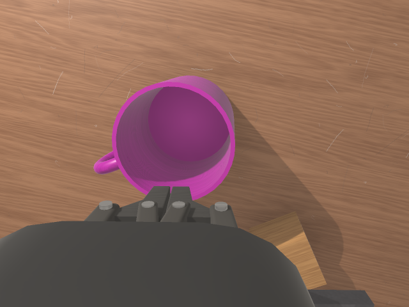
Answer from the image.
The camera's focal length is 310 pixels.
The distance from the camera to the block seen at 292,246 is twenty-eight centimetres.
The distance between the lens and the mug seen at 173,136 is thirty-one centimetres.
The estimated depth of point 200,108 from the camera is thirty centimetres.
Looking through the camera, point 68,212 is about thirty-five centimetres away.
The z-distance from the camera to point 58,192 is thirty-four centimetres.
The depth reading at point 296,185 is thirty-two centimetres.
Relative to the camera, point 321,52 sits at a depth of twenty-eight centimetres.
